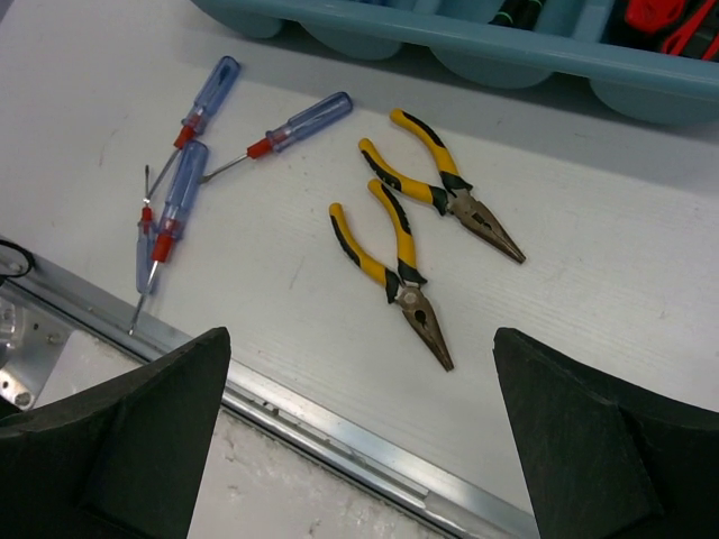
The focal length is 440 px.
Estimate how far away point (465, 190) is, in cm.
33.9
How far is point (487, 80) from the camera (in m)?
0.35
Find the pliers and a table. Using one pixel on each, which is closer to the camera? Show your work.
Pliers: pixel (387, 273), depth ≈ 33.8 cm
Table: pixel (584, 326), depth ≈ 30.7 cm
Depths: 30.7 < 33.8
Answer: table
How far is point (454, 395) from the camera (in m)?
0.32
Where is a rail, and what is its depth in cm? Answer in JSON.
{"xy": [337, 432], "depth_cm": 33.5}
